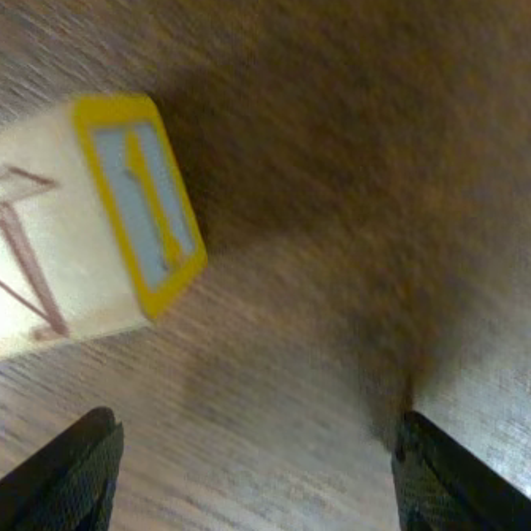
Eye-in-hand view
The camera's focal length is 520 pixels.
Q1. Is the pale wooden block within a radius of 5in around the gripper fingertips?
[A] Yes
[B] No
A1. A

